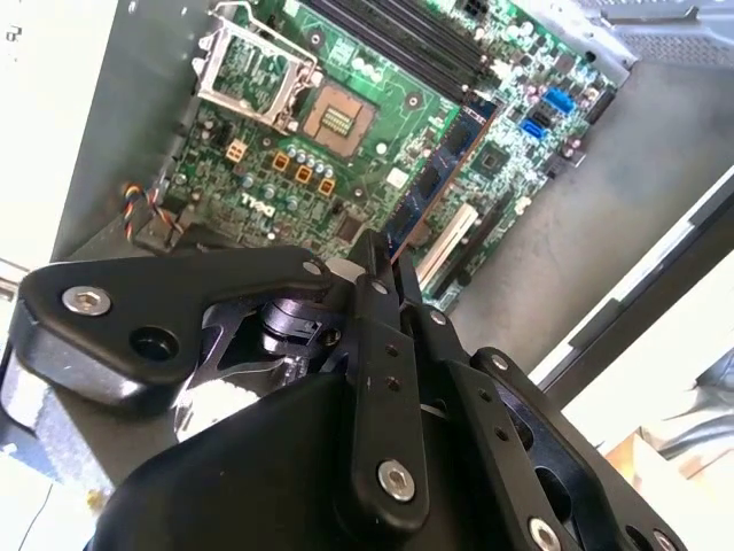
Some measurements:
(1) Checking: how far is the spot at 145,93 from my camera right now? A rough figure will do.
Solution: Approximately 9 in
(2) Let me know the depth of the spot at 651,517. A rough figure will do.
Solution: Approximately 3 in
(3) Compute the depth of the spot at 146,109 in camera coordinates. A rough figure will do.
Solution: Approximately 9 in
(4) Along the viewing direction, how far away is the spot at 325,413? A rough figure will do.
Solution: Approximately 3 in
